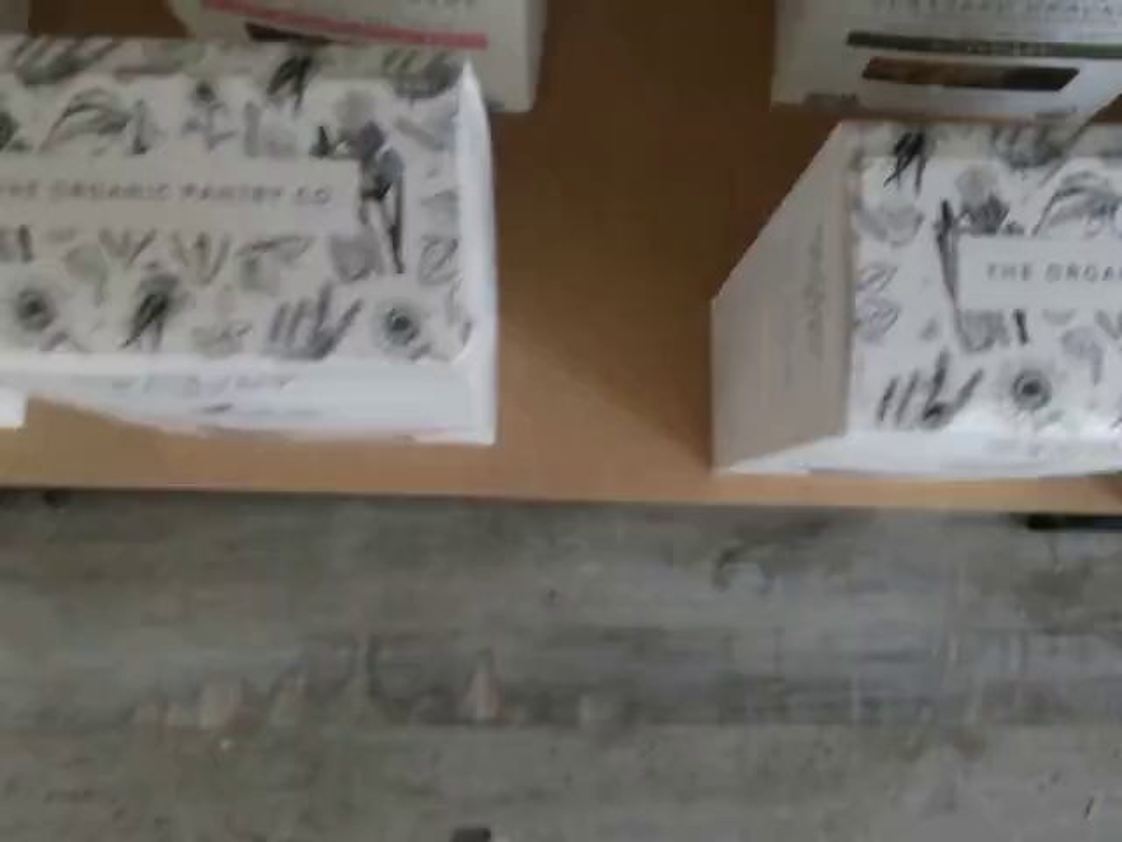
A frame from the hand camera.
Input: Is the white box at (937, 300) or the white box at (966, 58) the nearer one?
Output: Of the white box at (937, 300) and the white box at (966, 58), the camera is closer to the white box at (937, 300).
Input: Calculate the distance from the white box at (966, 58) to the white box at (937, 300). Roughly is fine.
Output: The white box at (966, 58) and the white box at (937, 300) are 189mm apart.
